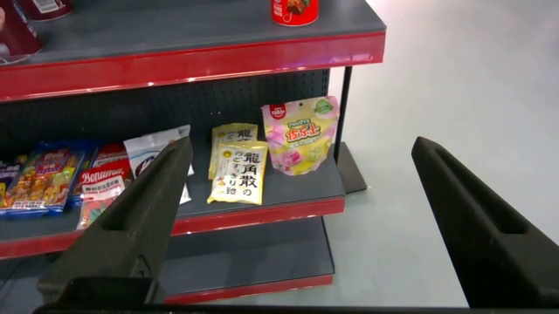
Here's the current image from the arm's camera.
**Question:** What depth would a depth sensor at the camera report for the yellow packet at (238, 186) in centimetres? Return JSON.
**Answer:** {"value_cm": 70.6}

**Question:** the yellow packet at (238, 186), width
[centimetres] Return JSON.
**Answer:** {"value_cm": 11.9}

